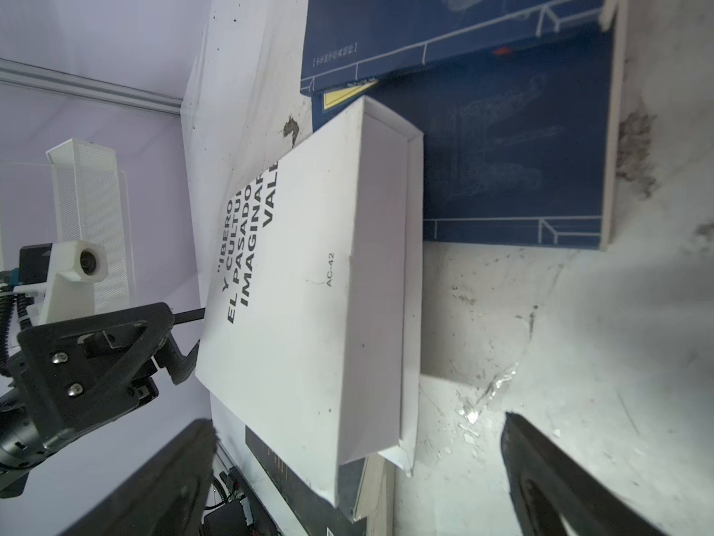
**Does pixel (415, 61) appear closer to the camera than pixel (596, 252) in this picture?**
no

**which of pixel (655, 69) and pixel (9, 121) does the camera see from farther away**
I think pixel (9, 121).

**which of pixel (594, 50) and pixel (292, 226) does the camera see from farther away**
My answer is pixel (292, 226).

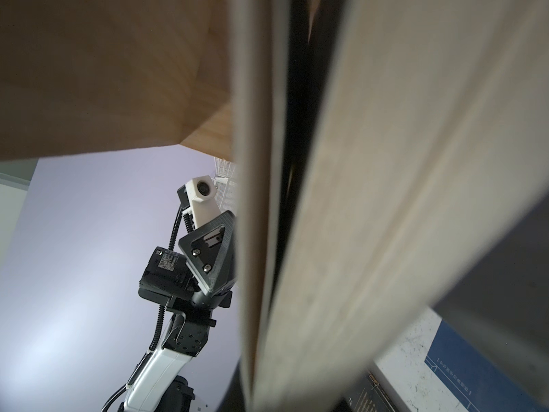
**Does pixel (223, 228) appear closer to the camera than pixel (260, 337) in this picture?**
no

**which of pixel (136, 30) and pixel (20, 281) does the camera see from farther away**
I think pixel (20, 281).

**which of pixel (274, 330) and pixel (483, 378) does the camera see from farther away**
My answer is pixel (483, 378).

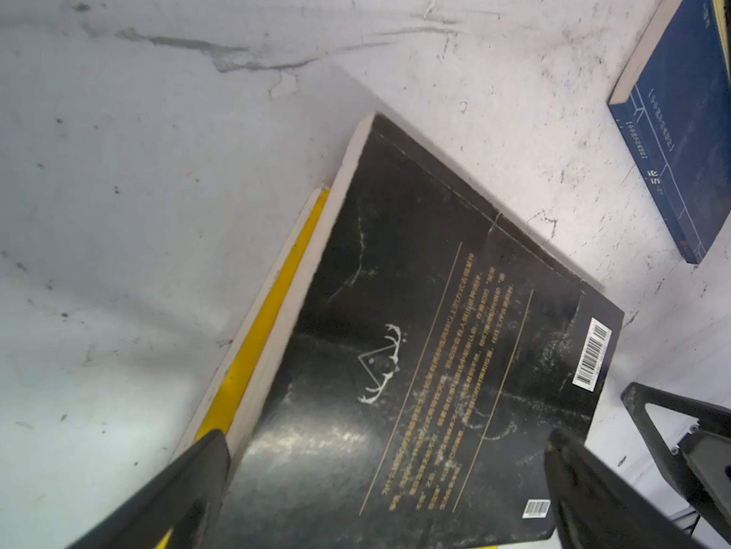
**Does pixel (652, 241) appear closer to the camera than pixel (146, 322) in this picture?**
no

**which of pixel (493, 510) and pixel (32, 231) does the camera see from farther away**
I think pixel (493, 510).

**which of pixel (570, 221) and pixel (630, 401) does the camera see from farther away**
My answer is pixel (630, 401).

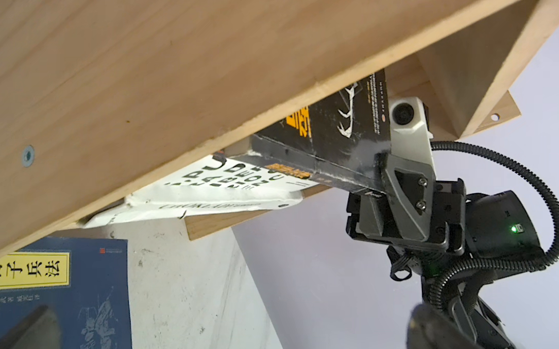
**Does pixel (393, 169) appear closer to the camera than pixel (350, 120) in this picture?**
no

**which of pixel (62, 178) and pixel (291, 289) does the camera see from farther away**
I think pixel (291, 289).

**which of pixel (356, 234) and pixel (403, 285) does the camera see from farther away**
My answer is pixel (403, 285).

